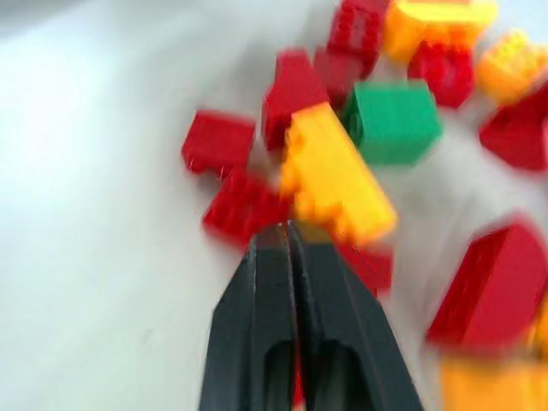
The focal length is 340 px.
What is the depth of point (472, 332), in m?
0.11
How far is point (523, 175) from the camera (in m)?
0.17
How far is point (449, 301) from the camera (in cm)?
12.5
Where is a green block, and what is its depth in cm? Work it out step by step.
Location: (390, 120)
Edges: (344, 124), (438, 121)
Apparent span = sqrt((438 - 344)**2 + (124 - 121)**2) = 94 px
True span ~ 3.9 cm
Distance = focal length * true span / apparent span = 340 * 3.9 / 94 = 14.1 cm
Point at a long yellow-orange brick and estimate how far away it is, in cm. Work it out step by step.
Location: (334, 186)
Edges: (294, 202), (362, 160)
Apparent span = sqrt((362 - 294)**2 + (202 - 160)**2) = 80 px
True span ~ 3.0 cm
Distance = focal length * true span / apparent span = 340 * 3.0 / 80 = 12.8 cm
